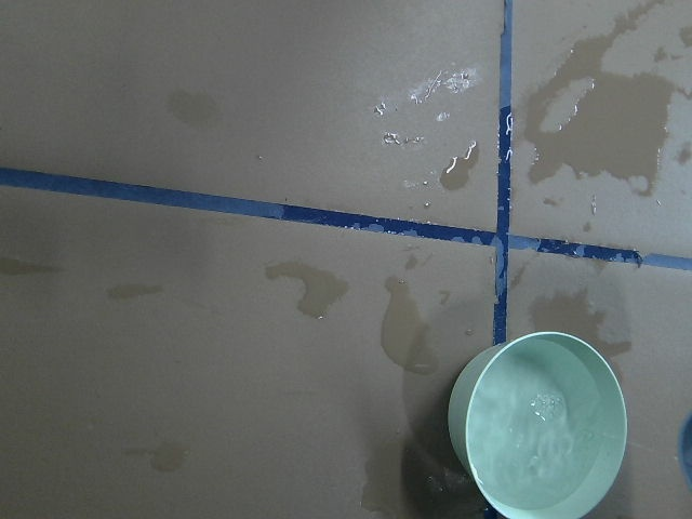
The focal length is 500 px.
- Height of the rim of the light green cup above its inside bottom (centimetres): 3.5
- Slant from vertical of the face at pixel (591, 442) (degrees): 24
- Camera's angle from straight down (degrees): 18
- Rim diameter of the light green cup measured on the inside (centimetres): 11.5
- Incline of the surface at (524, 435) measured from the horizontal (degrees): 3
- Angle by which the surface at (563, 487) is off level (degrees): 64
